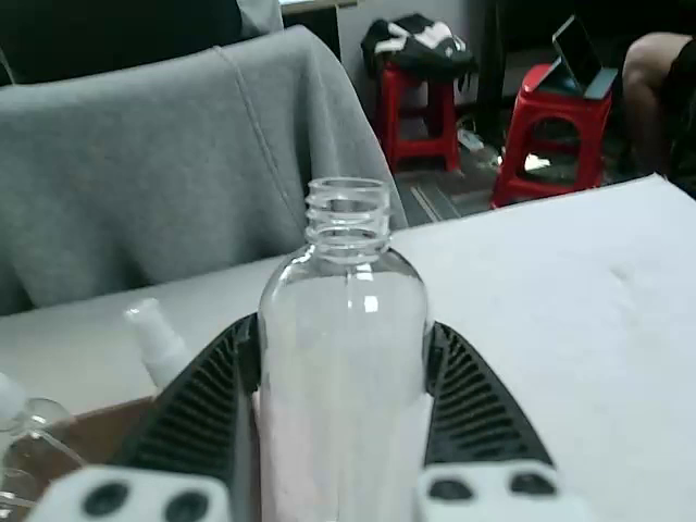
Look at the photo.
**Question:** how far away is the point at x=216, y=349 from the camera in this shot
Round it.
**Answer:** It's 5 inches away.

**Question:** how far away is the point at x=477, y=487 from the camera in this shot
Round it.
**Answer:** It's 3 inches away.

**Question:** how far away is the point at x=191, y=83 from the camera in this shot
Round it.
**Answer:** It's 16 inches away.

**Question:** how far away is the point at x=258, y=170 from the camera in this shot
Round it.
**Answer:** It's 18 inches away.

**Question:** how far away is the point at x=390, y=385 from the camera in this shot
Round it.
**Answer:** It's 5 inches away.

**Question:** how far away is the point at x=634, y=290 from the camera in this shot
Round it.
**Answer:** It's 17 inches away.

